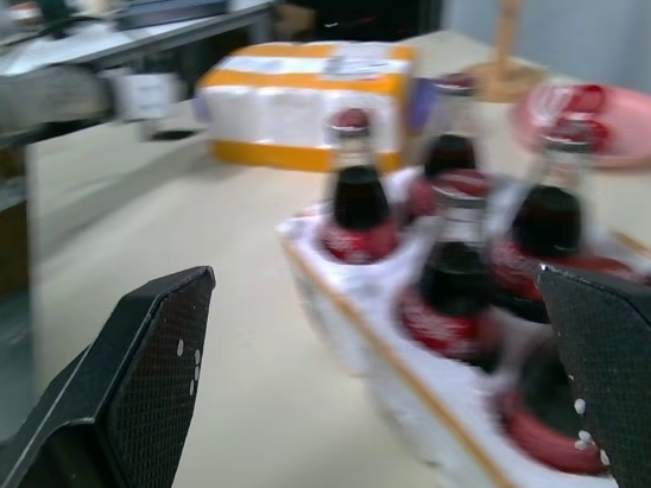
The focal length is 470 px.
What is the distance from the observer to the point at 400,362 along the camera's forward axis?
0.248 meters

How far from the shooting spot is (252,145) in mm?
589

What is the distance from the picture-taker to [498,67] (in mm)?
730

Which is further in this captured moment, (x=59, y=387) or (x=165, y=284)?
(x=165, y=284)

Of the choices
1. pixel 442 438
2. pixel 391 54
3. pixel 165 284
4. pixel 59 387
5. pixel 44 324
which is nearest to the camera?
pixel 59 387

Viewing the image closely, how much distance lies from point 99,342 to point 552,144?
246mm

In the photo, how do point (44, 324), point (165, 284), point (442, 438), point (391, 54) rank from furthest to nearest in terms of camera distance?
point (391, 54) → point (44, 324) → point (442, 438) → point (165, 284)

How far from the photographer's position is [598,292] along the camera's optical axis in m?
0.083

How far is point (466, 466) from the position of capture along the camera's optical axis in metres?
0.230

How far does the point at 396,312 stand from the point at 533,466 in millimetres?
101

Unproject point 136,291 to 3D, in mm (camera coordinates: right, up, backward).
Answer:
(-32, -8, -78)

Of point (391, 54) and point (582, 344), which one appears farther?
point (391, 54)

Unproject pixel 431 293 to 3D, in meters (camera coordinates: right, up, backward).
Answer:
(0.054, -0.026, -0.242)

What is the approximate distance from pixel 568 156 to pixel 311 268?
16.0 cm

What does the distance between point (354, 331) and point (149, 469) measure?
8.85 inches

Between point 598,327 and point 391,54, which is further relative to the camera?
point 391,54

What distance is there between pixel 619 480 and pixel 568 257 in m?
0.218

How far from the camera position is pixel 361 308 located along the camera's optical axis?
0.921ft

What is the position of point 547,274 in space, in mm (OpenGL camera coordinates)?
(47, -7, -102)

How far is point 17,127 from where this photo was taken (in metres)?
0.467

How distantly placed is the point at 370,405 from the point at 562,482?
154 millimetres

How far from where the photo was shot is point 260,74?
577 millimetres

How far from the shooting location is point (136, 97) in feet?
1.764
